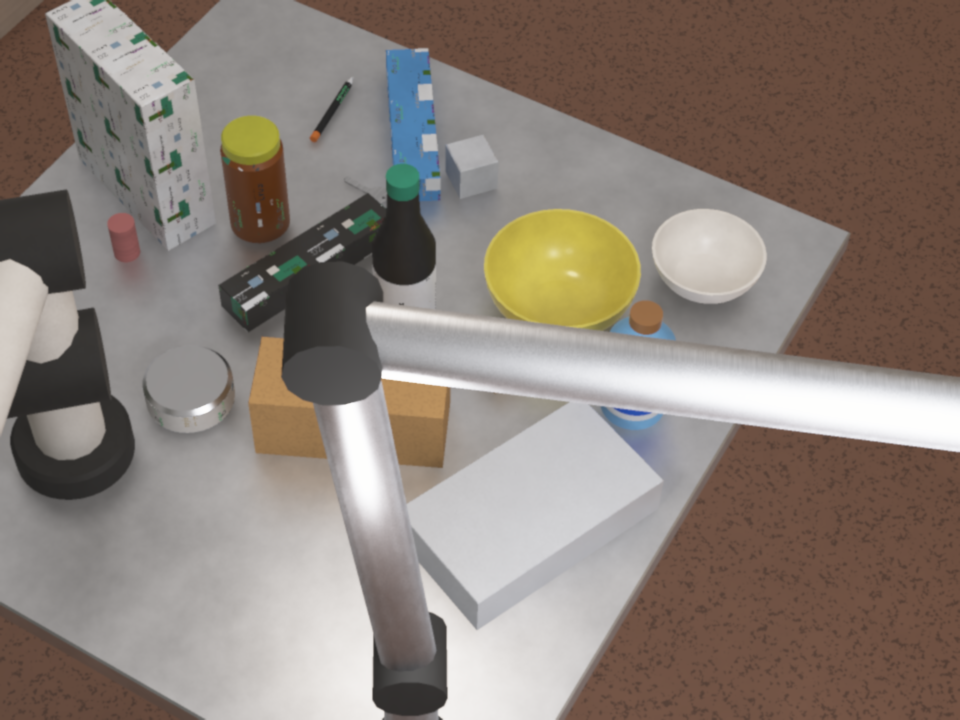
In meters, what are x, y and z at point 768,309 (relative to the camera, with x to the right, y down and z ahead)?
(0.292, -0.051, 1.740)

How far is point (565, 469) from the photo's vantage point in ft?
5.11

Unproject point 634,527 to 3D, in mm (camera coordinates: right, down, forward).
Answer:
(142, 154, 1579)

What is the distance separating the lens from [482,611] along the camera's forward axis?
1489 millimetres

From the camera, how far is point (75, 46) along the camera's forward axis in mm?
1664

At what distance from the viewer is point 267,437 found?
1.60 metres

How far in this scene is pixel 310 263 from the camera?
5.637ft

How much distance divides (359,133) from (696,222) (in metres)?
0.39

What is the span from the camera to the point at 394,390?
156.6 cm

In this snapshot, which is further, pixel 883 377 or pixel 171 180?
pixel 171 180

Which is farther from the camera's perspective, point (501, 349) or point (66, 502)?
point (66, 502)

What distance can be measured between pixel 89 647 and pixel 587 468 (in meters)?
0.47

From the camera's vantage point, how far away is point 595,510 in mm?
1531

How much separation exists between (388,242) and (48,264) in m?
0.32

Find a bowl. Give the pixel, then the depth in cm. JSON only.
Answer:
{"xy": [708, 255], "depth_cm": 177.6}

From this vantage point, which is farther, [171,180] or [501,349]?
[171,180]

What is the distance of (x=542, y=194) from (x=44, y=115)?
1344 millimetres

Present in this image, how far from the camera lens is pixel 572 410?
159.8 cm
